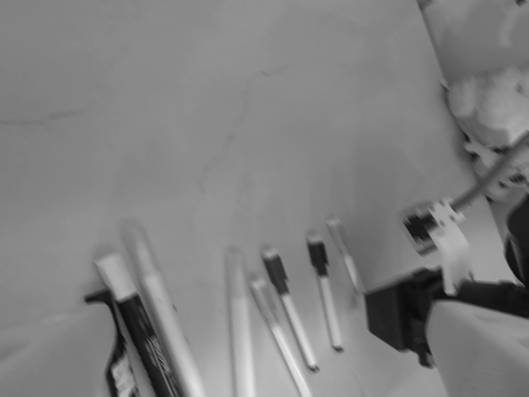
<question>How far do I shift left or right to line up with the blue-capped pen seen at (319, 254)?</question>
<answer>51 millimeters to the right</answer>
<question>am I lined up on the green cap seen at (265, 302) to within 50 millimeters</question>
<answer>no</answer>
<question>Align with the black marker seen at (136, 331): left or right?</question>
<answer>left</answer>
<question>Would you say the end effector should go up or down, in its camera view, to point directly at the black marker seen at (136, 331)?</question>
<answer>down</answer>
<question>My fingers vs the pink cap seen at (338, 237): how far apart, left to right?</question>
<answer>75 millimeters to the right</answer>
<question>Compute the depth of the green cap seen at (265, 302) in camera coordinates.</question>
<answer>273 millimeters</answer>
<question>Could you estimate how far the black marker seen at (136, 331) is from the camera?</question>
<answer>212 millimeters</answer>
